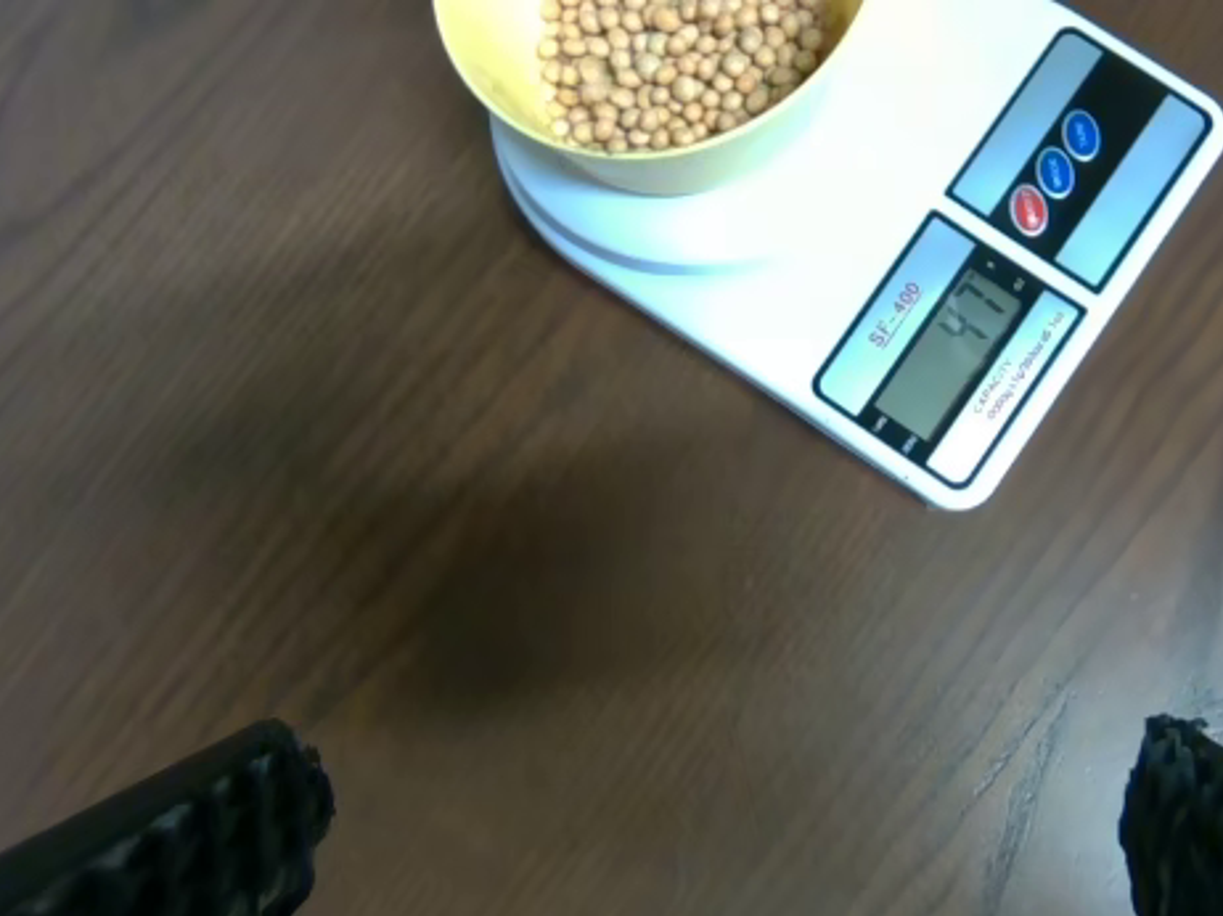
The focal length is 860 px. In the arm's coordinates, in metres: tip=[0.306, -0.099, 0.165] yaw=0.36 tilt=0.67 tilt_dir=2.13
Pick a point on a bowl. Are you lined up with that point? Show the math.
Bowl: pixel (681, 176)
Going straight down, the gripper lands at: (813, 703)
Gap right in the image ≈ -0.031 m
Gap up in the image ≈ 0.140 m
Image right, in the arm's axes = (cos(yaw), sin(yaw)) = (cos(0.36), sin(0.36)) = (0.936, 0.352)
Image up, in the arm's axes = (-sin(yaw), cos(yaw)) = (-0.352, 0.936)
Move = gap right × image right + gap up × image up = -0.031 × (0.936, 0.352) + 0.140 × (-0.352, 0.936) = (-0.078, 0.120) m
Target = tip + move = (0.306, -0.099) + (-0.078, 0.120) = (0.228, 0.021) m
Distance to move = √((-0.078)² + 0.120²) = 0.143 m
Lined up (within 0.02 m)? 0.143 ≥ 0.02, so no
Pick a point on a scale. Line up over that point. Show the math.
Scale: pixel (898, 276)
Going straight down, the gripper lands at: (813, 703)
Gap right in the image ≈ 0.027 m
Gap up in the image ≈ 0.126 m
Image right, in the arm's axes = (cos(yaw), sin(yaw)) = (cos(0.36), sin(0.36)) = (0.936, 0.352)
Image up, in the arm's axes = (-sin(yaw), cos(yaw)) = (-0.352, 0.936)
Move = gap right × image right + gap up × image up = 0.027 × (0.936, 0.352) + 0.126 × (-0.352, 0.936) = (-0.019, 0.127) m
Target = tip + move = (0.306, -0.099) + (-0.019, 0.127) = (0.287, 0.028) m
Distance to move = √((-0.019)² + 0.127²) = 0.128 m
Lined up to begin with (within 0.02 m)? 0.128 ≥ 0.02, so no
